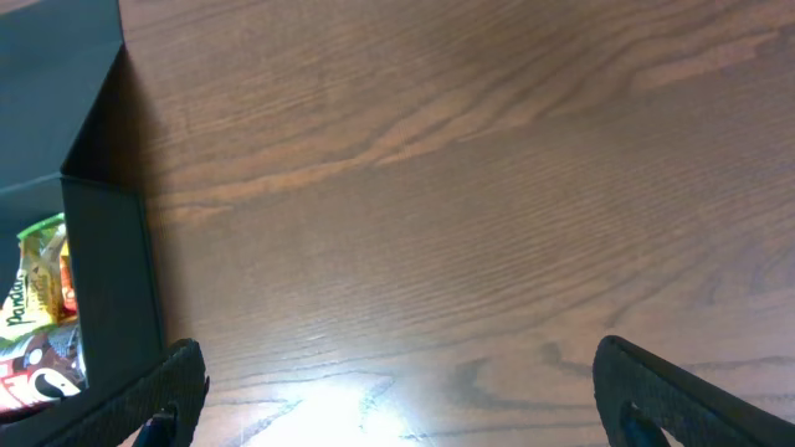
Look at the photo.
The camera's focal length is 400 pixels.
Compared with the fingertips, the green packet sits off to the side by 0.30 m to the left.
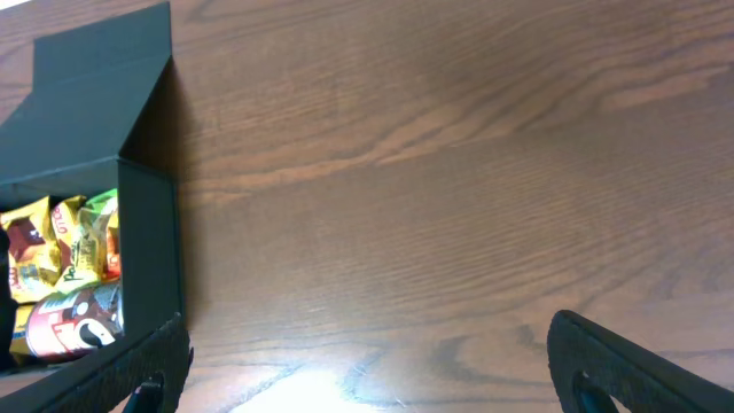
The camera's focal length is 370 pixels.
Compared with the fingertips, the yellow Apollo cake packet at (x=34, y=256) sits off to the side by 0.35 m to the left.
